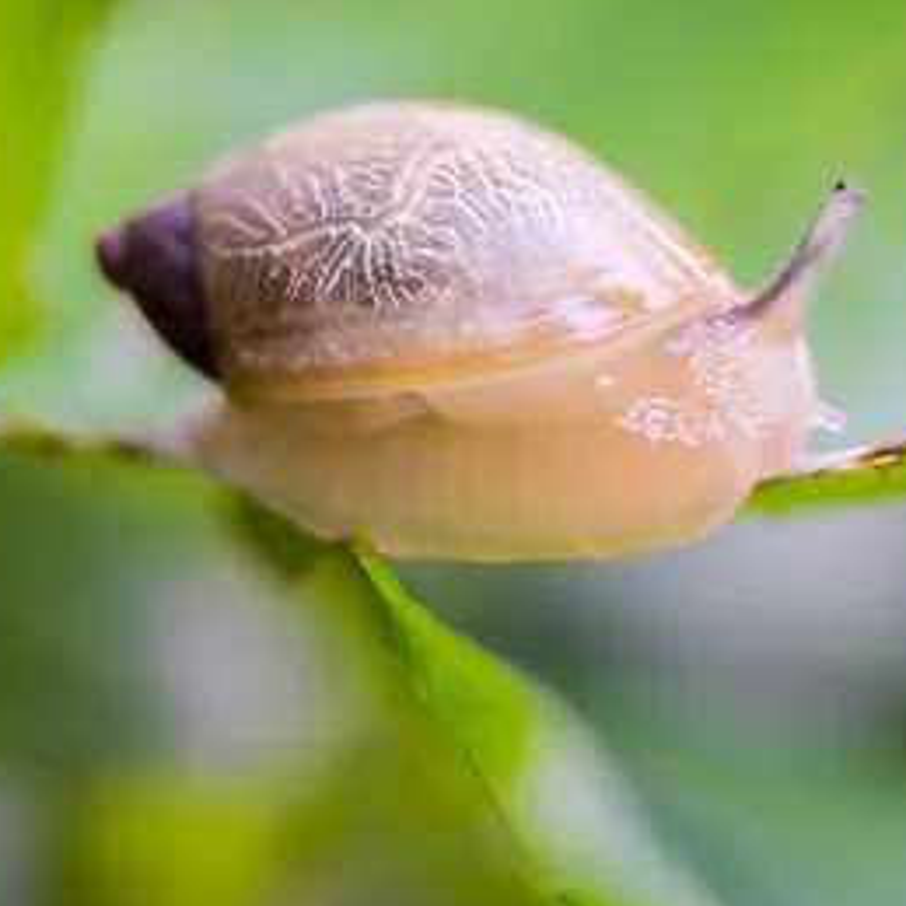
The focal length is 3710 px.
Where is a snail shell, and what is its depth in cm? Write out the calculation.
Position in the image: (473, 341)
Edge pixels: (96, 250), (830, 418)
Apparent size = sqrt((830 - 96)**2 + (418 - 250)**2) = 753 px
Real size ~ 1.2 cm
Depth = focal length * real size / apparent size = 3710 * 1.2 / 753 = 5.9 cm
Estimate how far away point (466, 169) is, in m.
0.059
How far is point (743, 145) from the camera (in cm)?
7.4
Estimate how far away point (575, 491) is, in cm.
5.9
